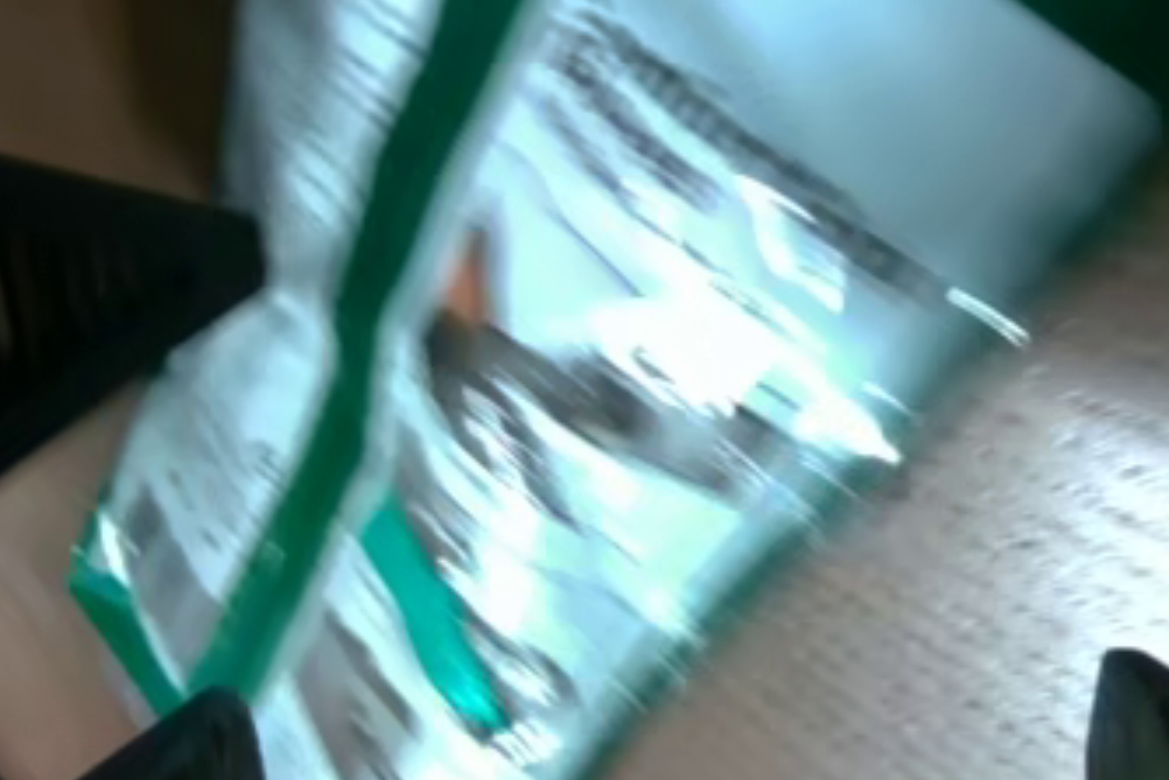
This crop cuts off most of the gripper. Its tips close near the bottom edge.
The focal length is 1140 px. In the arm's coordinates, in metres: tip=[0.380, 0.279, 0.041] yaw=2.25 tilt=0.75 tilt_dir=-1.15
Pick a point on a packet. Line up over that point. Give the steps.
Packet: at (740, 19)
Spot straight below the gripper: (947, 573)
Error right in the picture ≈ -0.031 m
Error up in the picture ≈ 0.062 m
Picture right, in the arm's axes = (cos(yaw), sin(yaw)) = (cos(2.25), sin(2.25)) = (-0.628, 0.778)
Picture up, in the arm's axes = (-sin(yaw), cos(yaw)) = (-0.778, -0.628)
Move = error right × picture right + error up × picture up = -0.031 × (-0.628, 0.778) + 0.062 × (-0.778, -0.628) = (-0.029, -0.063) m
Goal = tip + move = (0.380, 0.279) + (-0.029, -0.063) = (0.351, 0.216) m
Distance to move = √((-0.029)² + (-0.063)²) = 0.069 m
Lined up already (within 0.02 m)? 0.069 ≥ 0.02, so no
